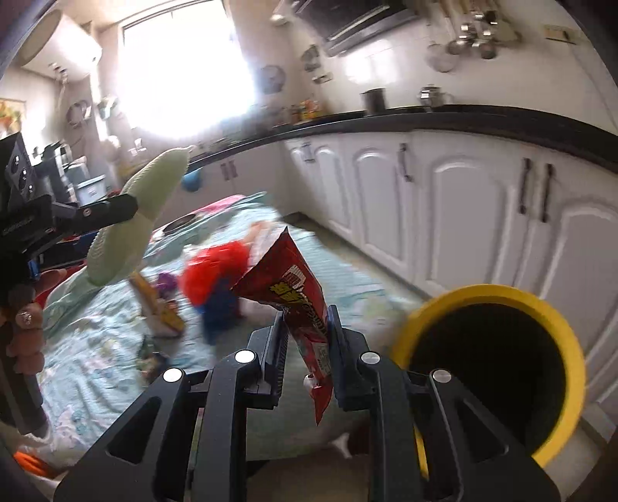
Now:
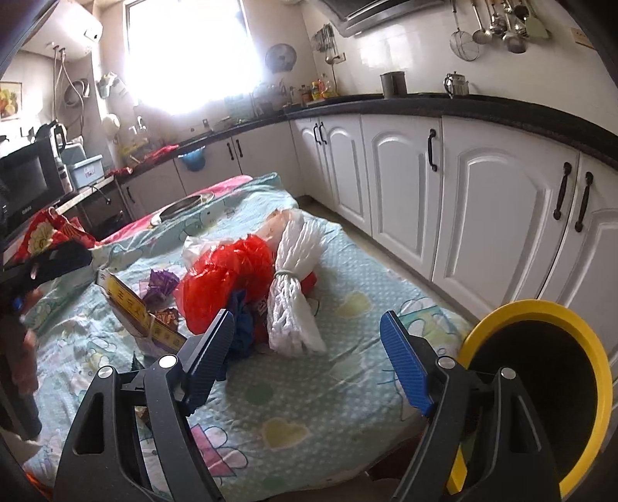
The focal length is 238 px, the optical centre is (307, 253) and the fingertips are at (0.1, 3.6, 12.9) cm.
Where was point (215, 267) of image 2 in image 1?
[206, 265]
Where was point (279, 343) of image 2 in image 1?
[260, 320]
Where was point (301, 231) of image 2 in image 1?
[273, 237]
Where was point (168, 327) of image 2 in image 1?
[173, 312]
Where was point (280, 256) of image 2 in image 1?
[256, 255]
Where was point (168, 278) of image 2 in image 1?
[172, 279]
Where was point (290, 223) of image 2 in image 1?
[265, 231]
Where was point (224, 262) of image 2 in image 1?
[213, 260]
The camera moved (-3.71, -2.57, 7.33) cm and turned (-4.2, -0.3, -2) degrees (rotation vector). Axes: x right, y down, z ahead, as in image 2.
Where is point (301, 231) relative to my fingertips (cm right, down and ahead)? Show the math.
Same point in image 1: (273, 237)
Lens distortion: small
Without the rotation = (273, 237) rotated by (4.2, 0.3, 2) degrees = (275, 218)
Parallax in x = 275 - 301 = -26 px
Pixels from centre = 275 - 307 = -32 px
Depth = (focal length · move right - pixels from centre · move ahead) / parallax = (238 · (-3.71) - (-32) · 7.33) / (-26) = (-882.98 - (-234.56)) / (-26) = -648.42 / (-26) = 24.9 cm
Right of the camera = (x - centre x) · depth / focal length = (301 - 307) · 24.9 / 238 = -0.6 cm
Down from the camera = (y - centre y) · depth / focal length = (231 - 253) · 24.9 / 238 = -2.3 cm
Offset = (right, down, depth) - fingertips = (-0.6, -2.3, 24.9) - (0.1, 3.6, 12.9) = (-0.7, -5.9, 12.0) cm
Between the fingers? no
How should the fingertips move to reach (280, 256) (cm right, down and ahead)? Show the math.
Same point in image 1: (256, 255)
Lens distortion: small
Without the rotation = (256, 255) rotated by (4.2, 0.3, 2) degrees = (257, 236)
Parallax in x = 257 - 280 = -23 px
Pixels from centre = 257 - 307 = -50 px
Depth = (focal length · move right - pixels from centre · move ahead) / parallax = (238 · (-3.71) - (-50) · 7.33) / (-23) = (-882.98 - (-366.5)) / (-23) = -516.48 / (-23) = 22.5 cm
Right of the camera = (x - centre x) · depth / focal length = (280 - 307) · 22.5 / 238 = -2.6 cm
Down from the camera = (y - centre y) · depth / focal length = (256 - 253) · 22.5 / 238 = 0.3 cm
Offset = (right, down, depth) - fingertips = (-2.6, 0.3, 22.5) - (0.1, 3.6, 12.9) = (-2.7, -3.3, 9.6) cm
Between the fingers? no
